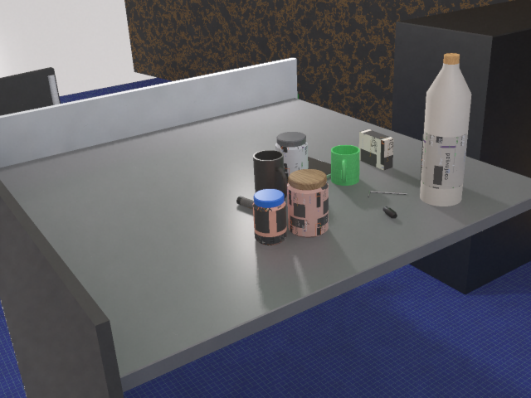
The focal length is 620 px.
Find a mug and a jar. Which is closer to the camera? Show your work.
Mug: pixel (270, 171), depth ≈ 132.0 cm
Jar: pixel (270, 216), depth ≈ 117.2 cm
Compare the depths: 117.2 < 132.0
Closer to the camera: jar
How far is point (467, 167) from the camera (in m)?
1.511
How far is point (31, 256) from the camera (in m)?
1.098
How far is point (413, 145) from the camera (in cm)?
166.1
